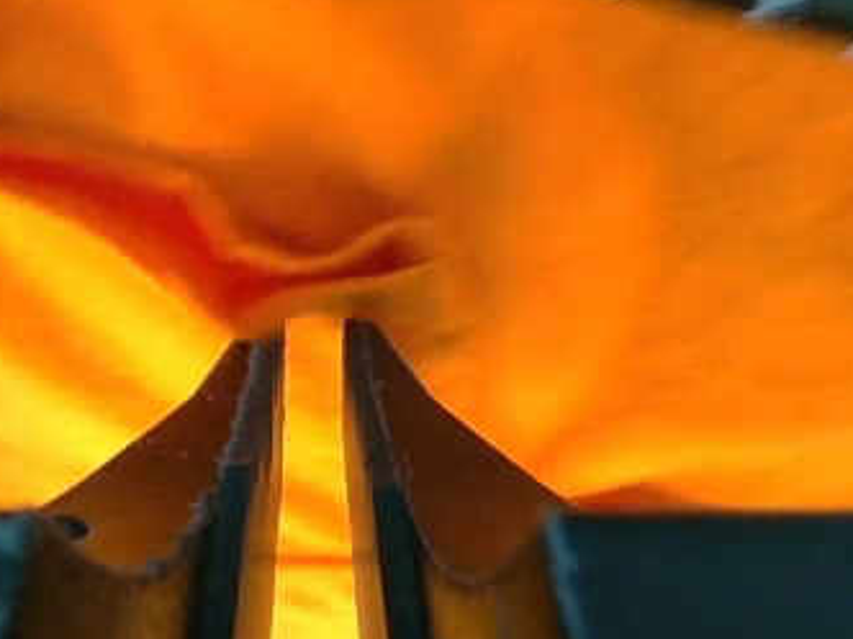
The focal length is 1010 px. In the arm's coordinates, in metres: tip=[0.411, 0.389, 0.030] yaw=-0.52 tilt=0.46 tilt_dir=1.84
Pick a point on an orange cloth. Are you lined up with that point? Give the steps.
Orange cloth: pixel (21, 144)
Where the gripper would land: (313, 330)
Offset right in the image ≈ -0.046 m
Offset up in the image ≈ 0.024 m
Image right, in the arm's axes = (cos(yaw), sin(yaw)) = (cos(-0.52), sin(-0.52)) = (0.868, -0.497)
Image up, in the arm's axes = (-sin(yaw), cos(yaw)) = (0.497, 0.868)
Move = offset right · image right + offset up · image up = -0.046 · (0.868, -0.497) + 0.024 · (0.497, 0.868) = (-0.028, 0.044) m
Goal = tip + move = (0.411, 0.389) + (-0.028, 0.044) = (0.383, 0.433) m
Length of the move = √((-0.028)² + 0.044²) = 0.052 m
Lined up (within 0.02 m)? 0.052 ≥ 0.02, so no
